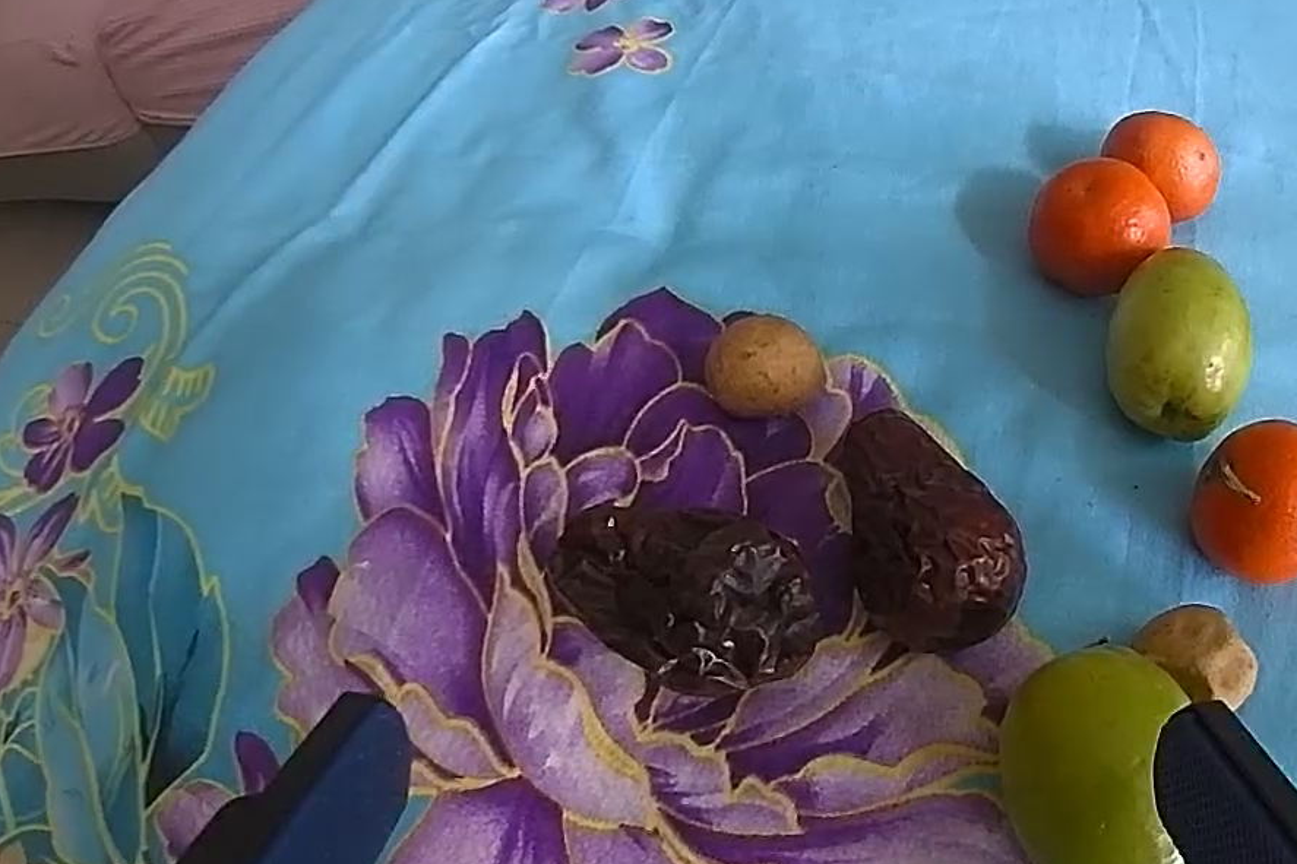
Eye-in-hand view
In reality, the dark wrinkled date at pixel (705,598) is 0.03 meters wide.
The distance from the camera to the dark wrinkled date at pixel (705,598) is 0.16 meters.
